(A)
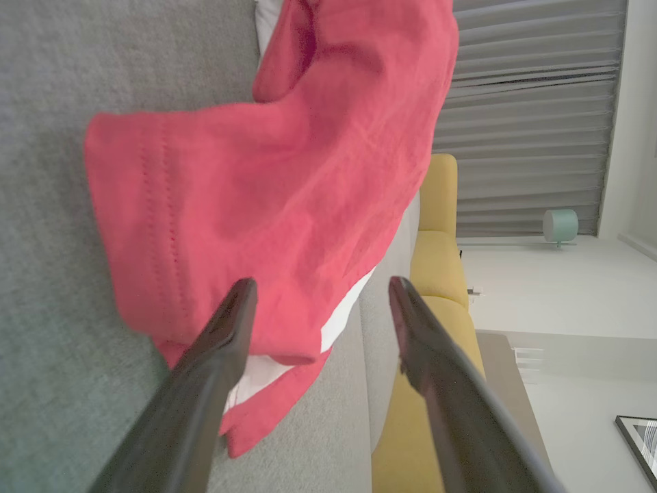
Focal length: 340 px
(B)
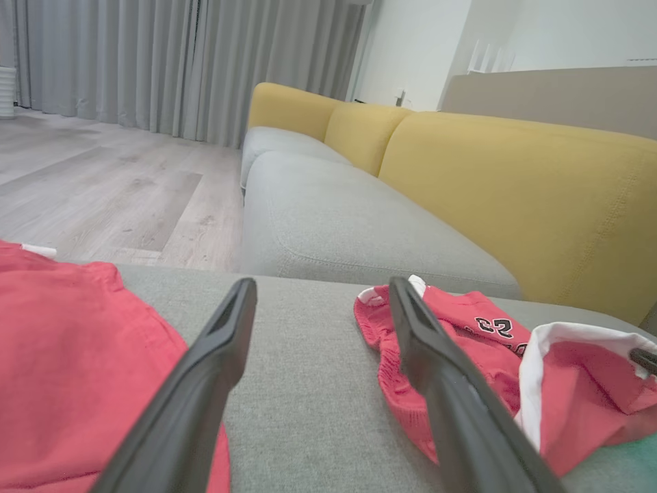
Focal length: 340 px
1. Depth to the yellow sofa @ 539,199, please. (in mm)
766
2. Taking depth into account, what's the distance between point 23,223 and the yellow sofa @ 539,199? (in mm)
1525
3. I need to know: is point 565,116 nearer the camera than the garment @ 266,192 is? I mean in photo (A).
no
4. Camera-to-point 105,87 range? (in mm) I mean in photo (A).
97
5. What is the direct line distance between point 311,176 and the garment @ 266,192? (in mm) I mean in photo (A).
16
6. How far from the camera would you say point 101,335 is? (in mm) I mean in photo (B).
213
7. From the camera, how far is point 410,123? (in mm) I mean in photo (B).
1475
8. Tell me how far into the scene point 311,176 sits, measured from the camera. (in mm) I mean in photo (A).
111
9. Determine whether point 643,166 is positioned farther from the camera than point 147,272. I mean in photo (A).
yes
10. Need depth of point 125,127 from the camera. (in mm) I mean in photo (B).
3068
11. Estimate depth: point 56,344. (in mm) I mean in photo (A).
83
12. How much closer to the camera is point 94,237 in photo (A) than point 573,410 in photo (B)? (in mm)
136
